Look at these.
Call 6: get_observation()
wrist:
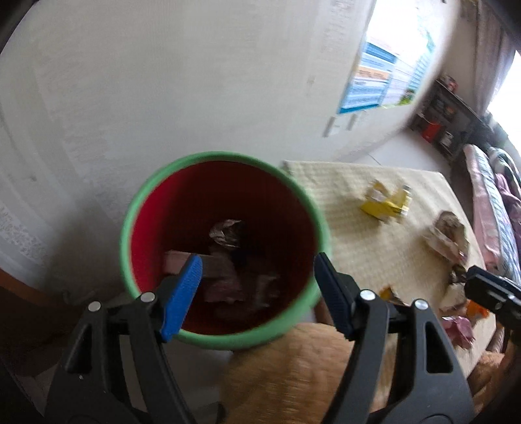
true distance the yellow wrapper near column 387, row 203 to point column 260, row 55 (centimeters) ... 32.6
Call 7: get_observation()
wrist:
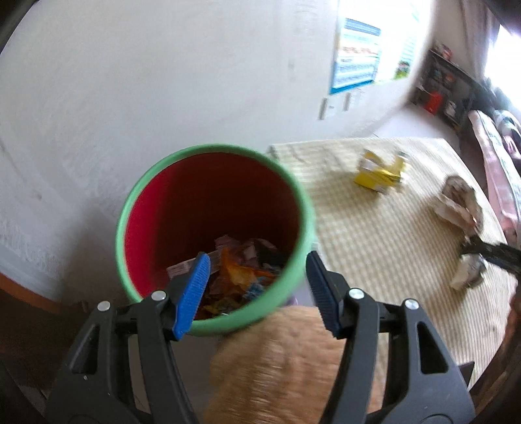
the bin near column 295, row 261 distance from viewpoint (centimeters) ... 16.8
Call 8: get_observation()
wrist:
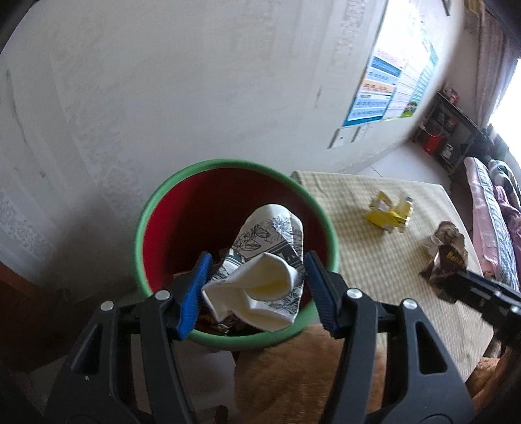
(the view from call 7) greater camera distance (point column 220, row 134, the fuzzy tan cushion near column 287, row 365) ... point column 220, row 134
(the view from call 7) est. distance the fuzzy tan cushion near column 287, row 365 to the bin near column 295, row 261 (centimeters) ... 9.1
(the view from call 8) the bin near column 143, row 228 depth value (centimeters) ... 21.6
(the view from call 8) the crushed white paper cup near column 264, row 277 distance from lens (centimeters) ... 9.9
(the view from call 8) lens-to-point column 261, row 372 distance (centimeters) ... 11.9
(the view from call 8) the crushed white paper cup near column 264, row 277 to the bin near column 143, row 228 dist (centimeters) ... 18.6
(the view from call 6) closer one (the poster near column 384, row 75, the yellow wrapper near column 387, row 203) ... yellow wrapper
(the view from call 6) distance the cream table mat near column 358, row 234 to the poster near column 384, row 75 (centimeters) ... 75.7
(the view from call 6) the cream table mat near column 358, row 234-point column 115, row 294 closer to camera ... cream table mat near column 358, row 234
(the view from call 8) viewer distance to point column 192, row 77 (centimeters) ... 24.3
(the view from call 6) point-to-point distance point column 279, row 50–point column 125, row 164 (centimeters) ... 34.9
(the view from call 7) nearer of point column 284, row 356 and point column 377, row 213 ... point column 284, row 356
